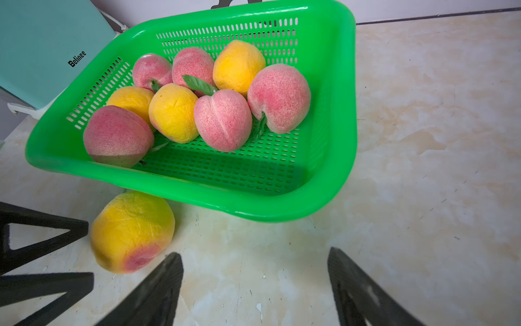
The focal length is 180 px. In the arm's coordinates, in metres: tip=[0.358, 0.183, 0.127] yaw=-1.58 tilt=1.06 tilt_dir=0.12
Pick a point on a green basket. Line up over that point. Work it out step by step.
Green basket: pixel (272, 181)
Going straight down, the gripper lands at: (280, 274)
Offset right in the image ≈ -0.003 m
Offset up in the image ≈ 0.095 m
Image right, in the arm's axes = (cos(yaw), sin(yaw)) = (cos(-1.58), sin(-1.58)) = (-0.009, -1.000)
Image up, in the arm's axes = (-sin(yaw), cos(yaw)) = (1.000, -0.009)
Move = offset right × image right + offset up × image up = -0.003 × (-0.009, -1.000) + 0.095 × (1.000, -0.009) = (0.095, 0.002) m
Target = tip + move = (0.358, 0.183) + (0.095, 0.002) = (0.453, 0.185) m
Length of the move = √(0.095² + 0.002²) = 0.095 m
Already lined up (within 0.02 m)? 0.095 ≥ 0.02, so no
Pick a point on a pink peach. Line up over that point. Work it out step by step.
Pink peach: pixel (279, 93)
Going straight down, the gripper lands at: (280, 274)
Offset right in the image ≈ 0.018 m
Offset up in the image ≈ 0.163 m
Image right, in the arm's axes = (cos(yaw), sin(yaw)) = (cos(-1.58), sin(-1.58)) = (-0.009, -1.000)
Image up, in the arm's axes = (-sin(yaw), cos(yaw)) = (1.000, -0.009)
Move = offset right × image right + offset up × image up = 0.018 × (-0.009, -1.000) + 0.163 × (1.000, -0.009) = (0.163, -0.019) m
Target = tip + move = (0.358, 0.183) + (0.163, -0.019) = (0.521, 0.164) m
Length of the move = √(0.163² + (-0.019)²) = 0.164 m
Already lined up (within 0.02 m)? 0.164 ≥ 0.02, so no
